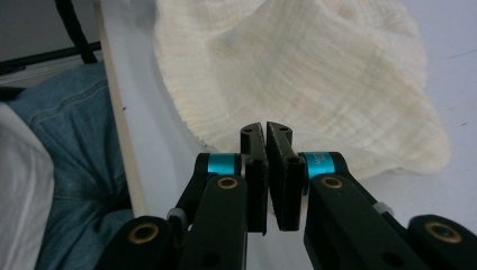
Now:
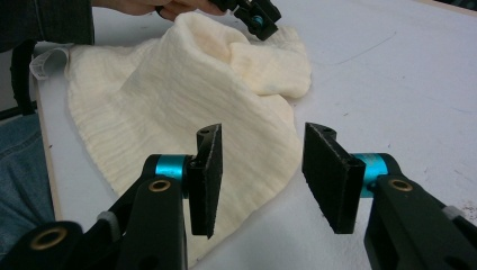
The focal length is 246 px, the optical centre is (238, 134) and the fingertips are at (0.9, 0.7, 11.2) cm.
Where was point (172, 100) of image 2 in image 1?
[279, 67]
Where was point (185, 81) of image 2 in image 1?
[306, 44]
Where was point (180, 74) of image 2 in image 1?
[301, 35]
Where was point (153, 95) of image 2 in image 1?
[248, 59]
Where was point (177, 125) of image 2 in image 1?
[279, 96]
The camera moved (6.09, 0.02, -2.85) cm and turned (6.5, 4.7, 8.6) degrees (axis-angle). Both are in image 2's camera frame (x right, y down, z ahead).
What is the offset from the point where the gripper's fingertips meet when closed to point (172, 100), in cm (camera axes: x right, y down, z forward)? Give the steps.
Match in image 1: (279, 67)
Lens distortion: small
Without the rotation = (279, 67) rotated by (-6.5, -4.7, -8.6) degrees = (250, 93)
Parallax in x = 250 − 172 = 78 px
Pixels from centre = 250 − 238 = 12 px
Depth = (focal length × move right − pixels from centre × move ahead) ÷ parallax = (246 × 6.09 − 12 × (-2.85)) ÷ 78 = (1498.14 − (-34.2)) ÷ 78 = 1532.34 ÷ 78 = 19.6 cm
Right of the camera = (x − centre x) × depth ÷ focal length = (172 − 238) × 19.6 ÷ 246 = -5.3 cm
Down from the camera = (y − centre y) × depth ÷ focal length = (100 − 134) × 19.6 ÷ 246 = -2.7 cm
Offset = (right, down, depth) − fingertips = (-5.3, -2.7, 19.6) − (0.9, 0.7, 11.2) = (-6.2, -3.4, 8.4) cm
If I closed now, would that point be between the fingertips? no
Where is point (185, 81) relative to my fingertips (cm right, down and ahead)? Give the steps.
Match in image 1: (306, 44)
Lens distortion: small
Without the rotation = (306, 44) rotated by (-6.5, -4.7, -8.6) degrees = (271, 69)
Parallax in x = 271 − 185 = 86 px
Pixels from centre = 271 − 238 = 33 px
Depth = (focal length × move right − pixels from centre × move ahead) ÷ parallax = (246 × 6.09 − 33 × (-2.85)) ÷ 86 = (1498.14 − (-94.05)) ÷ 86 = 1592.19 ÷ 86 = 18.5 cm
Right of the camera = (x − centre x) × depth ÷ focal length = (185 − 238) × 18.5 ÷ 246 = -4.0 cm
Down from the camera = (y − centre y) × depth ÷ focal length = (81 − 134) × 18.5 ÷ 246 = -4.0 cm
Offset = (right, down, depth) − fingertips = (-4.0, -4.0, 18.5) − (0.9, 0.7, 11.2) = (-4.9, -4.7, 7.3) cm
If I closed now, would that point be between the fingertips? no
